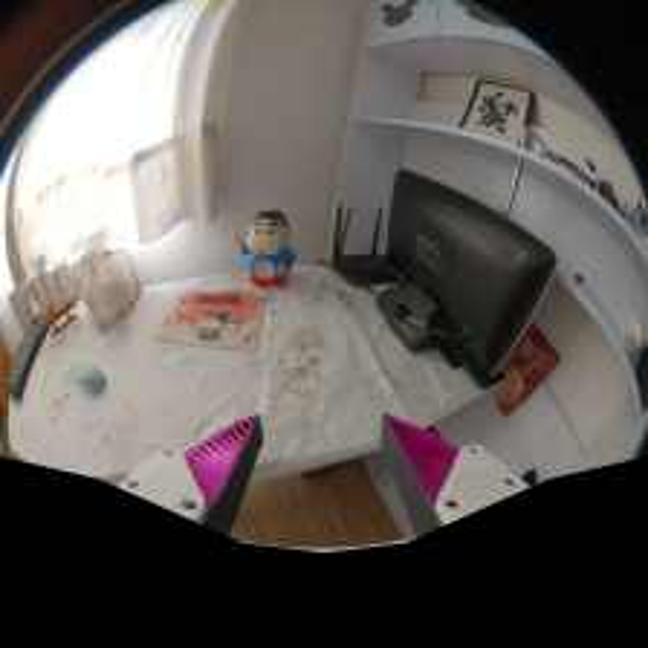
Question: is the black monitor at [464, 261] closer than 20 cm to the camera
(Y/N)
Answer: N

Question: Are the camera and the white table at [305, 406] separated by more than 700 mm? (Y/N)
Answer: N

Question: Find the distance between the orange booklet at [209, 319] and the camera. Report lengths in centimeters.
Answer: 58.3 cm

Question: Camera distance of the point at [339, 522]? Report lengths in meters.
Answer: 0.893 m

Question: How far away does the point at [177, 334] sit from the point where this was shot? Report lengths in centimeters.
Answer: 53.1 cm

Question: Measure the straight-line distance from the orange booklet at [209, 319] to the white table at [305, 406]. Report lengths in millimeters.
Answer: 323 mm

